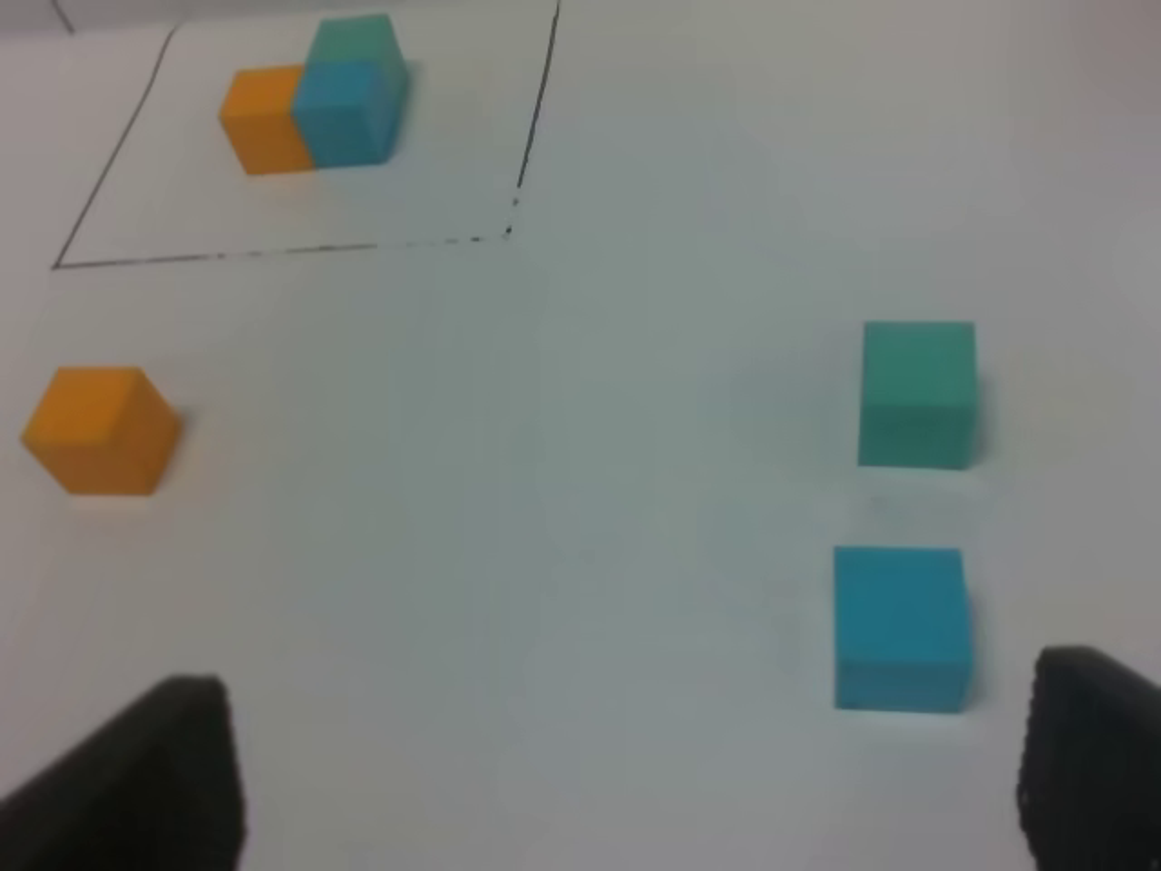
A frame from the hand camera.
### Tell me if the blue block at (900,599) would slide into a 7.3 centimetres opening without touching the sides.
yes

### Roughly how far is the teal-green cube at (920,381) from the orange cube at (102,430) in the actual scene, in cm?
Roughly 32.3 centimetres.

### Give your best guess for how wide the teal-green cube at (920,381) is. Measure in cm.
It measures about 4.0 centimetres.

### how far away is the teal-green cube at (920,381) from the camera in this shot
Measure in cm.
40.5 centimetres.

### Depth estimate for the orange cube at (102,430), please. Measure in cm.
45.4 centimetres.

